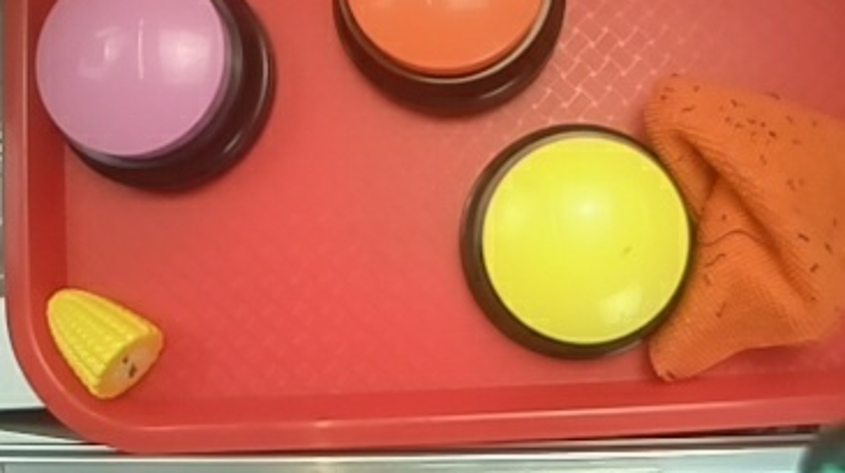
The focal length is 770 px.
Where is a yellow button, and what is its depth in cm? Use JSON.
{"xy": [578, 236], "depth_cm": 26.5}
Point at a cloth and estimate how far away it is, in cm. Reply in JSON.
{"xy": [793, 229], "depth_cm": 27.3}
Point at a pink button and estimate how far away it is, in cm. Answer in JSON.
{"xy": [141, 61], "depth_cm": 26.1}
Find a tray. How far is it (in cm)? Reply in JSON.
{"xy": [506, 404], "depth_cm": 28.4}
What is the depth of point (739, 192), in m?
0.276
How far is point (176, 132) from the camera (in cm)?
26.4
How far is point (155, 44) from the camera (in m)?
0.261
